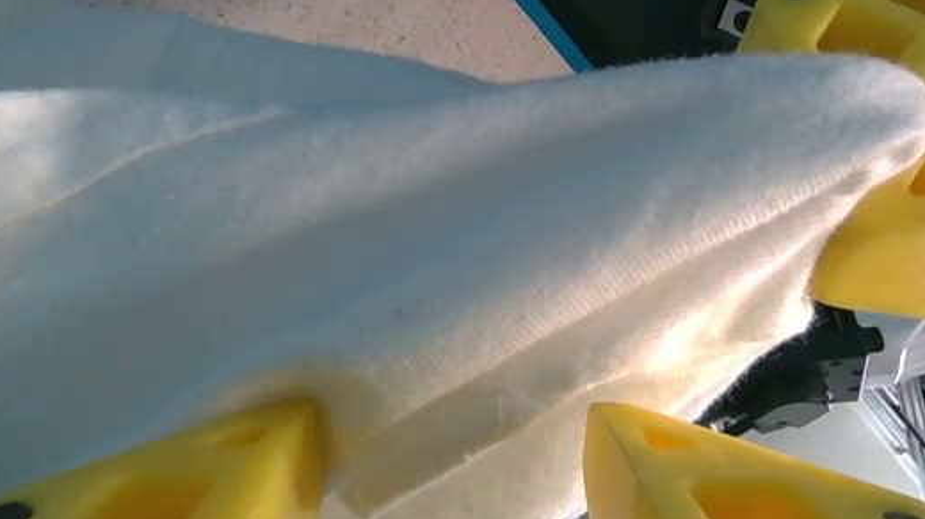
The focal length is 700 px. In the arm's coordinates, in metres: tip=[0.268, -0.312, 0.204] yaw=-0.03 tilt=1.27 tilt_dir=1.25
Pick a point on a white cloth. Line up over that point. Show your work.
White cloth: pixel (644, 260)
Going straight down, the gripper lands at: (453, 438)
Gap right in the image ~ -0.001 m
Gap up in the image ~ 0.012 m
Image right, in the arm's axes = (cos(yaw), sin(yaw)) = (cos(-0.03), sin(-0.03)) = (1.000, -0.030)
Image up, in the arm's axes = (-sin(yaw), cos(yaw)) = (0.030, 1.000)
Move = gap right * image right + gap up * image up = -0.001 * (1.000, -0.030) + 0.012 * (0.030, 1.000) = (-0.001, 0.012) m
New position = tip + move = (0.268, -0.312) + (-0.001, 0.012) = (0.267, -0.300) m
Length of the move = sqrt((-0.001)**2 + 0.012**2) = 0.012 m
Lined up already (within 0.02 m)? 0.012 < 0.02, so yes
